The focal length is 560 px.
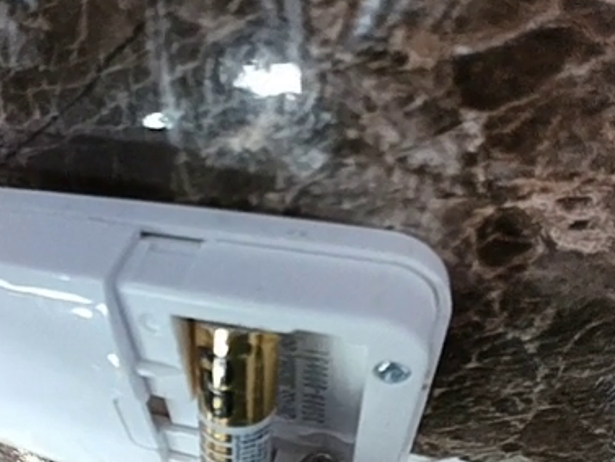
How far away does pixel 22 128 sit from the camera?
0.065 m

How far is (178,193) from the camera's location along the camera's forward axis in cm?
6.6

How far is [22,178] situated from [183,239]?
0.096ft

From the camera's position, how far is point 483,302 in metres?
0.065

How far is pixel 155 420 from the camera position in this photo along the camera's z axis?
7.2 centimetres

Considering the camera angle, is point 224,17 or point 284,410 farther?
point 284,410

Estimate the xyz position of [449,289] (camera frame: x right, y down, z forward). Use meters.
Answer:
(0.017, 0.007, 0.065)

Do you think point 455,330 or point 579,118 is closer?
point 579,118

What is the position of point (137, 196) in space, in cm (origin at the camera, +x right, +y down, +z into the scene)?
(-2.1, -0.4, 6.8)

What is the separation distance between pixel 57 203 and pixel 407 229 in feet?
0.138

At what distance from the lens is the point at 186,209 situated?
0.063m

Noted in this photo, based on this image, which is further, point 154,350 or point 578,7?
point 154,350

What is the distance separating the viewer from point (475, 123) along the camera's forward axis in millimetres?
51

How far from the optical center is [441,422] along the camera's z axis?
0.272 ft

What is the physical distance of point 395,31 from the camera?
0.155 feet

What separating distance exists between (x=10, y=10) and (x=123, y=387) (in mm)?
48

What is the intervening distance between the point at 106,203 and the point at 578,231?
5.4cm

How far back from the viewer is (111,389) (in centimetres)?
6.7

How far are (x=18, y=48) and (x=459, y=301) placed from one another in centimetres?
6.1

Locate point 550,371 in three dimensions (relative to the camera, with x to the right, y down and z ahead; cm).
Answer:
(3.3, 1.9, 7.0)
